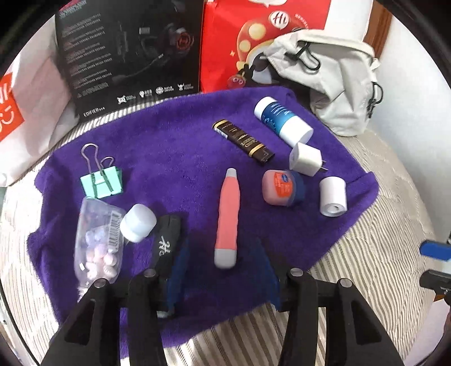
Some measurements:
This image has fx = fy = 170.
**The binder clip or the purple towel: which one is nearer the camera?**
binder clip

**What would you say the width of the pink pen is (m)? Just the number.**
0.016

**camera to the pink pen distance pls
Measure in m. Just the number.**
0.131

